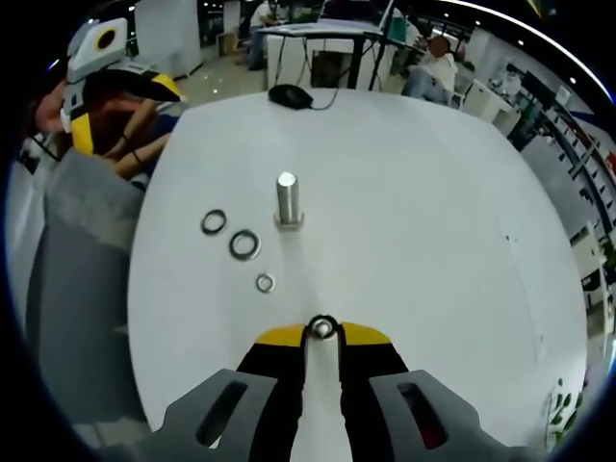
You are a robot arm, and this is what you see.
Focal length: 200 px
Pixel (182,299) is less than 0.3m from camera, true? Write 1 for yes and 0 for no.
1
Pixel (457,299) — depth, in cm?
It's 20cm away.
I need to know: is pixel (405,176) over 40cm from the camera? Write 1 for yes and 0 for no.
0
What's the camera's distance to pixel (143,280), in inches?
Approximately 7in.
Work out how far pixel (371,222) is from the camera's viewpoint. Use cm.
It's roughly 24cm from the lens.
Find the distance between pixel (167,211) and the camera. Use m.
I'd estimate 0.23m.
